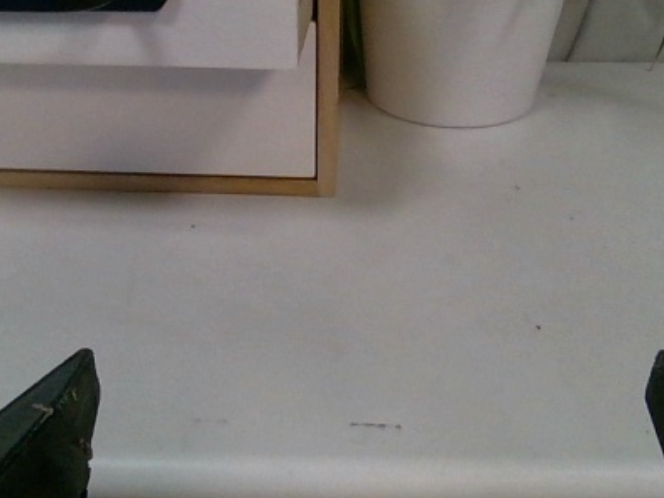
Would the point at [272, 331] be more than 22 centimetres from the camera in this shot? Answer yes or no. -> yes
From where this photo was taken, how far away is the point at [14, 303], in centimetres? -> 34.3
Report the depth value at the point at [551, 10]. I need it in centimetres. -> 48.3
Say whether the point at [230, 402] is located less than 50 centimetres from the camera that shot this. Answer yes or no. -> yes
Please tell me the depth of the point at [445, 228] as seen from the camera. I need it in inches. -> 16.1
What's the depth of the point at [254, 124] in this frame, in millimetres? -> 410
